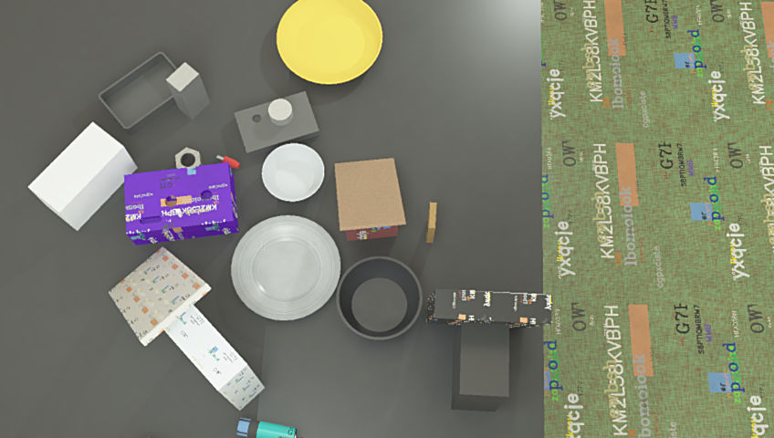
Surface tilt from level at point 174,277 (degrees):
54°
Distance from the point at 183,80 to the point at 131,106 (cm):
12.2 cm
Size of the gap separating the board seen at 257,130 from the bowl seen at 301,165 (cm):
1.3 cm
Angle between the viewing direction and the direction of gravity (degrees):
19°
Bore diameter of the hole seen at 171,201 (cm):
1.6 cm
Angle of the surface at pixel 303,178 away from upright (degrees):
90°
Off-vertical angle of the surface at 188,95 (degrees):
0°
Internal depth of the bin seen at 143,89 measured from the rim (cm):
2.0 cm
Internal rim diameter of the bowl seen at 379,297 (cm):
10.1 cm
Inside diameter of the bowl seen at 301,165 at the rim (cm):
8.1 cm
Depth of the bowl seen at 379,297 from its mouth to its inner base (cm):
3.6 cm
